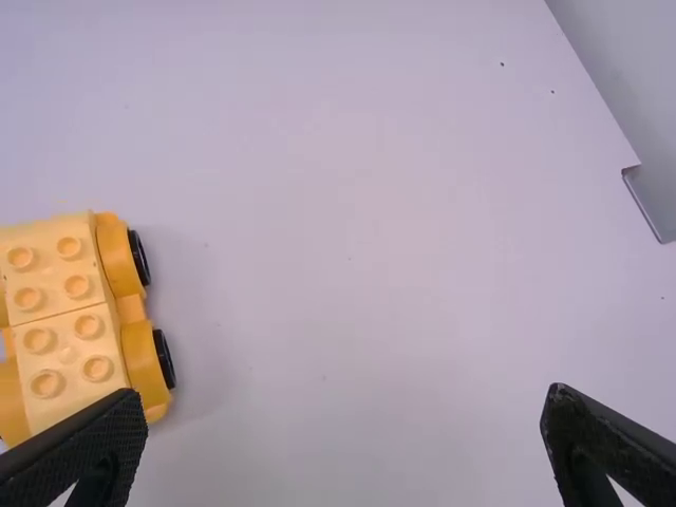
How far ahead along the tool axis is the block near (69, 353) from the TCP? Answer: 47 millimetres
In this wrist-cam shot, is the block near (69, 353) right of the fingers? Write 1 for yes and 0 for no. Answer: 0
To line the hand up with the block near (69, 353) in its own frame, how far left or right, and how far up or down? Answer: left by 98 millimetres / down by 22 millimetres
